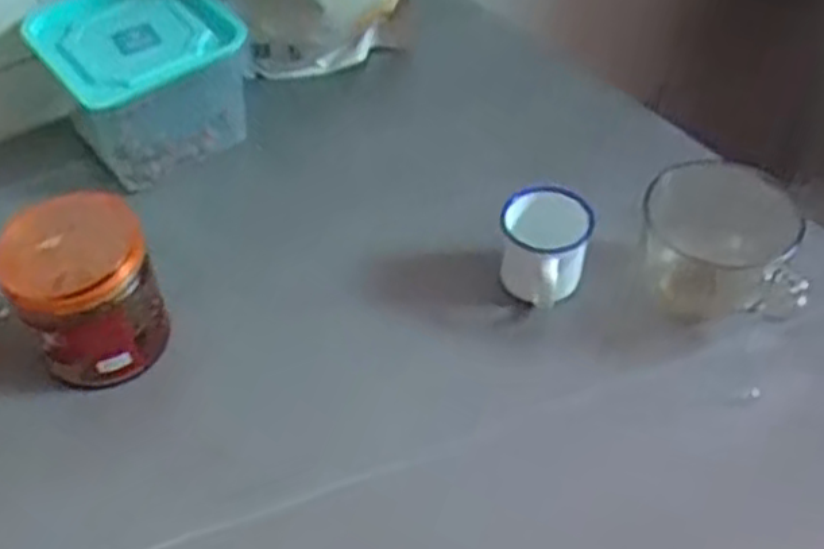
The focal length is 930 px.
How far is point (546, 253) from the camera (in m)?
0.633
